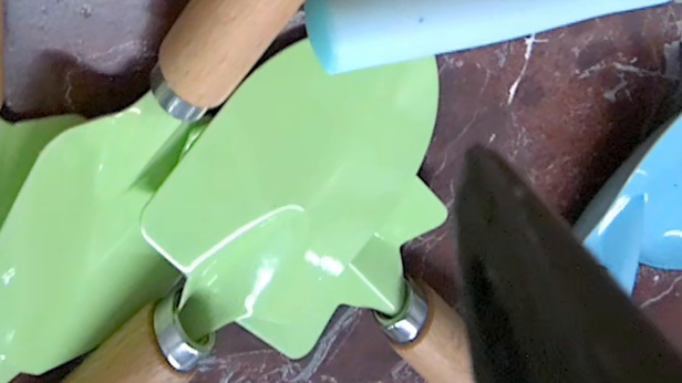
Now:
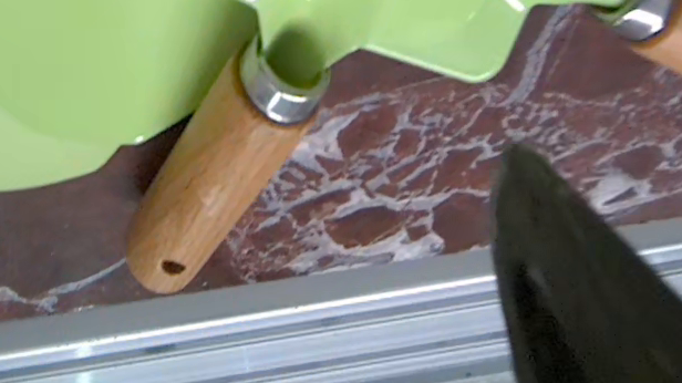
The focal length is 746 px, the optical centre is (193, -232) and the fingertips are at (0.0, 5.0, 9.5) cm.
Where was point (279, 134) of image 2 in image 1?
[174, 380]
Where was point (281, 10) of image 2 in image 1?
[198, 280]
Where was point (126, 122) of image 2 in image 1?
[38, 351]
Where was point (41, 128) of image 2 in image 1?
out of view
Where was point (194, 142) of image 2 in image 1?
[95, 377]
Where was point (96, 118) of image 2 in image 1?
[21, 345]
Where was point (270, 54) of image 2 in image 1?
[180, 313]
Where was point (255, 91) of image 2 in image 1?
[164, 340]
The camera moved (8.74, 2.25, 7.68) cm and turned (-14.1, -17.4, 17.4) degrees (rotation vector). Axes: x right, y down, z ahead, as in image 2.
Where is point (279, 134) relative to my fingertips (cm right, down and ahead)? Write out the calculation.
In image 1: (174, 380)
Lens distortion: small
Corrected for the turn = (174, 380) rotated by (14.1, 17.4, -17.4) degrees = (536, 99)
Parallax in x = 536 - 279 = 257 px
Pixels from centre = 536 - 193 = 343 px
Depth = (focal length · move right - pixels from centre · move ahead) / parallax = (746 · 8.74 - 343 · 7.68) / 257 = (6520.04 - 2634.24) / 257 = 3885.8 / 257 = 15.1 cm
Right of the camera ≈ 1.7 cm
Down from the camera ≈ 6.9 cm
Offset = (right, down, depth) - fingertips = (1.7, 6.9, 15.1) - (0.0, 5.0, 9.5) = (1.7, 1.9, 5.6) cm
Between the fingers? no
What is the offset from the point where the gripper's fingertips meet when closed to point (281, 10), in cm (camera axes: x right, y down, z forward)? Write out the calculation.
In image 1: (198, 280)
Lens distortion: small
Corrected for the turn = (198, 280) rotated by (14.1, 17.4, -17.4) degrees = (537, 17)
Parallax in x = 537 - 281 = 256 px
Pixels from centre = 537 - 193 = 344 px
Depth = (focal length · move right - pixels from centre · move ahead) / parallax = (746 · 8.74 - 344 · 7.68) / 256 = (6520.04 - 2641.92) / 256 = 3878.12 / 256 = 15.1 cm
Right of the camera ≈ 1.8 cm
Down from the camera ≈ 4.6 cm
Offset = (right, down, depth) - fingertips = (1.8, 4.6, 15.1) - (0.0, 5.0, 9.5) = (1.8, -0.4, 5.6) cm
Between the fingers? no
